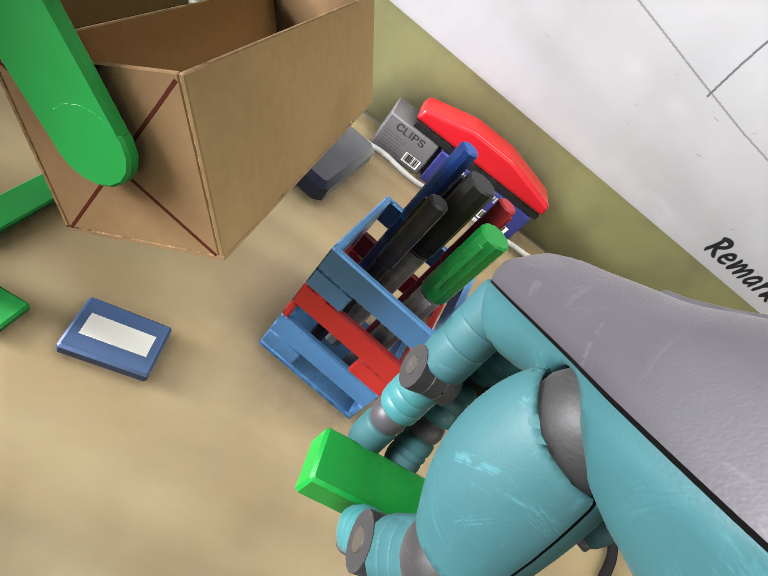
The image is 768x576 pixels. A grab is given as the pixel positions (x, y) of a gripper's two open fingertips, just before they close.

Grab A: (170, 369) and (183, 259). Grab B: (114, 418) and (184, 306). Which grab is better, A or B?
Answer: B

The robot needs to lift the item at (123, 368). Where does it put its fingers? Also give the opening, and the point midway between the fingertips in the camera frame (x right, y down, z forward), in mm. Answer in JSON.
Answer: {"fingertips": [[90, 389], [138, 300]], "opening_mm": 53, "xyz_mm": [-129, 26, 220]}

